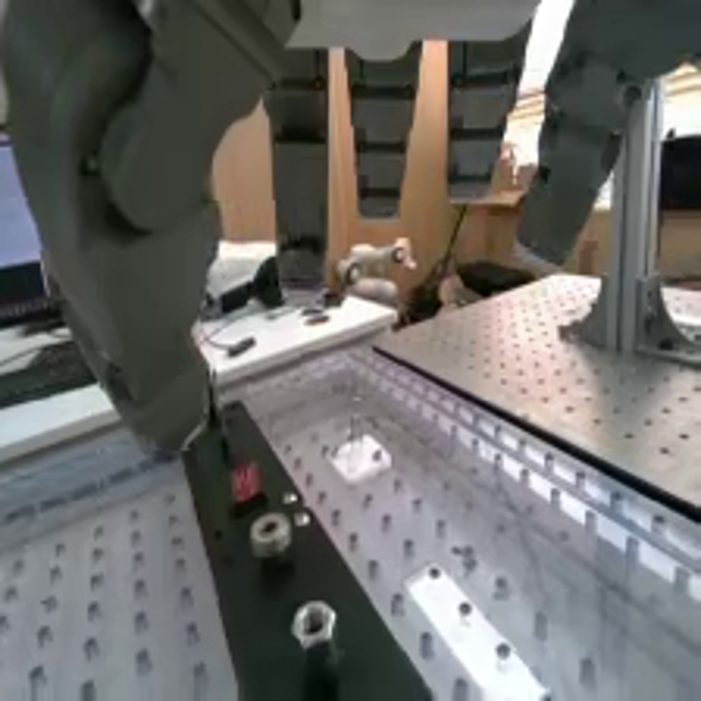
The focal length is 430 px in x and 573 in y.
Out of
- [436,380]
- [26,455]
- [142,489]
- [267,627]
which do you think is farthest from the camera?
[26,455]

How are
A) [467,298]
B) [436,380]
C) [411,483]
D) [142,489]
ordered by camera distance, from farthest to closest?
[467,298] → [436,380] → [142,489] → [411,483]

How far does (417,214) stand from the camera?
323.2 centimetres

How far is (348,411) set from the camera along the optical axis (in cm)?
42.1

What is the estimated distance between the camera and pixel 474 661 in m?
0.194

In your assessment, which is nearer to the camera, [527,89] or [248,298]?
[248,298]

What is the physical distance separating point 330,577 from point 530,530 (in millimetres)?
122

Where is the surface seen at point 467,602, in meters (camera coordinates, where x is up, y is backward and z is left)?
(-0.099, -0.221, -0.058)

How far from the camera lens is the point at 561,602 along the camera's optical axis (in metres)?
0.212

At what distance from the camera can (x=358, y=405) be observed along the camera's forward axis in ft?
1.404

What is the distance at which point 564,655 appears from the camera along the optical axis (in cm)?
19.0

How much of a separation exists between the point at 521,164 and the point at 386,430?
10.589ft

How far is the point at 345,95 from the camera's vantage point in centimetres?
282.1

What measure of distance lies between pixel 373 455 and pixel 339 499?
0.043 m

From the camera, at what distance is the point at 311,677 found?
0.618ft

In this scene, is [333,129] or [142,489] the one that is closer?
[142,489]

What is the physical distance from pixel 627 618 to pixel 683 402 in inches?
8.70

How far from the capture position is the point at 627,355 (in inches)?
17.52

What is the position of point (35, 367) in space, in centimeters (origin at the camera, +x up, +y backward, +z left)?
(-2.9, -88.9, 66.7)

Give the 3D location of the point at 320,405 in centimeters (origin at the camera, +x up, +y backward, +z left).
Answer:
(-4.3, -43.9, 3.5)

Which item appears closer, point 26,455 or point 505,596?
point 505,596

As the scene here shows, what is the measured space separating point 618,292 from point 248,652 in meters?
0.443

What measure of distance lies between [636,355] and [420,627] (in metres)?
0.361
